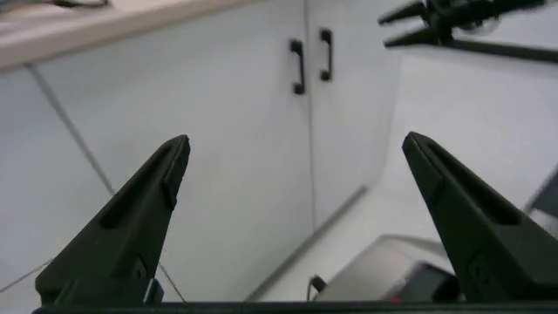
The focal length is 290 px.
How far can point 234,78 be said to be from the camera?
0.441 m

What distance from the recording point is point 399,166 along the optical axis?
1.060 meters

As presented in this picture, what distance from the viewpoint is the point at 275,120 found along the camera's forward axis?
0.547 meters

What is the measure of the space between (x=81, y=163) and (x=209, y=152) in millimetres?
176

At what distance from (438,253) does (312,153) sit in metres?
0.356

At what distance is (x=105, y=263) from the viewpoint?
0.230 feet

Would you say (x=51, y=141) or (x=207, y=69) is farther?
(x=207, y=69)

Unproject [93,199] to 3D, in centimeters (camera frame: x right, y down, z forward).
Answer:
(-23.4, 4.7, 36.2)

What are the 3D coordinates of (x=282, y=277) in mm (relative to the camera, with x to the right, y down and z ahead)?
(12, 347, 857)

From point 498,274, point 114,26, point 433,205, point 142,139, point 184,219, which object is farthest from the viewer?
point 184,219

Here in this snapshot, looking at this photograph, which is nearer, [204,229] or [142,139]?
[142,139]

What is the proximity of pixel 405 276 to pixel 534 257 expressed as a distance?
23.92 inches

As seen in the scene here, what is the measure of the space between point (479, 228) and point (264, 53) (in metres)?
0.436

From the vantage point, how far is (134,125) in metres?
0.361

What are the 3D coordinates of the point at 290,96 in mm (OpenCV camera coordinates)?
(25, -126, 551)

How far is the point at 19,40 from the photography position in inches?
10.07

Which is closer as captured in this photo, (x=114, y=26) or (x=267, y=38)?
(x=114, y=26)

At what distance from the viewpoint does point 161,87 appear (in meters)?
0.365

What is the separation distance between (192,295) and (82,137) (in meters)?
0.385

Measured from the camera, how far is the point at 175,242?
1.585ft

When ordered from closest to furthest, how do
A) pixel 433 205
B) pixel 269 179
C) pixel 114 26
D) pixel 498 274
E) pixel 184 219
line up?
pixel 498 274, pixel 433 205, pixel 114 26, pixel 184 219, pixel 269 179

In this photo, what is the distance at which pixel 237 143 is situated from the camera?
1.633ft

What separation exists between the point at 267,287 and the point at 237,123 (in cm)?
56.2
